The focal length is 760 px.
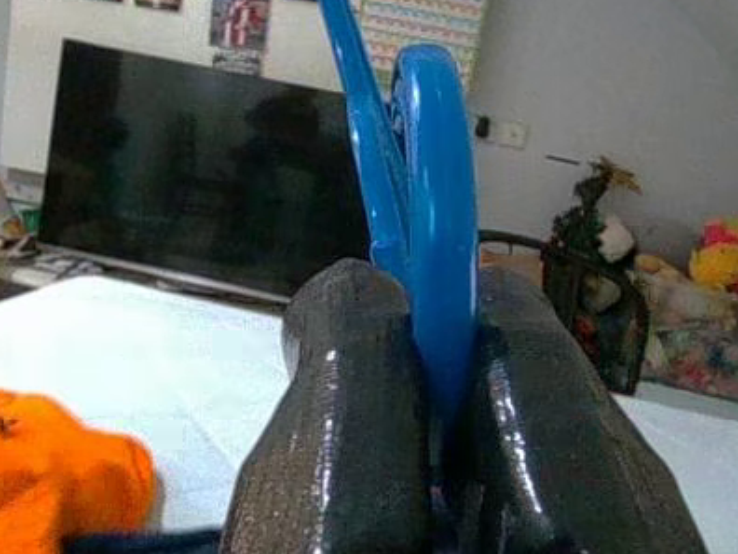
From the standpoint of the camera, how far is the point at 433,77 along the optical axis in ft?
0.270

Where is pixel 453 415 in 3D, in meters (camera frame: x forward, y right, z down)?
(0.074, 0.008, 0.013)

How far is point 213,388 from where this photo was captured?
56.7 cm

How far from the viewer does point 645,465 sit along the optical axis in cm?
6.5

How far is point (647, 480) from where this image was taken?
64 mm

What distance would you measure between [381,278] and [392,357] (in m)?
0.016

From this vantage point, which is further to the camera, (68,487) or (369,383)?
(68,487)

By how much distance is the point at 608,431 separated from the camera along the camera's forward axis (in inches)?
2.60

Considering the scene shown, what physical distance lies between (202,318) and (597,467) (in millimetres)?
708

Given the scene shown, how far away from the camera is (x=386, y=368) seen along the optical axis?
7.0 centimetres

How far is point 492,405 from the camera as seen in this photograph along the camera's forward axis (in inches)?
2.68

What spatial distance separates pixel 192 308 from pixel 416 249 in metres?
0.718

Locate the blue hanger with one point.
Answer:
[427, 180]

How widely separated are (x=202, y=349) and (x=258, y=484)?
0.602m

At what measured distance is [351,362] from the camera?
0.229 feet

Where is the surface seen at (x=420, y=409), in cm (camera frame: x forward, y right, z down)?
(6.7, 0.4, 1.2)

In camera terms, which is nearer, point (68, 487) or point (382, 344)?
point (382, 344)
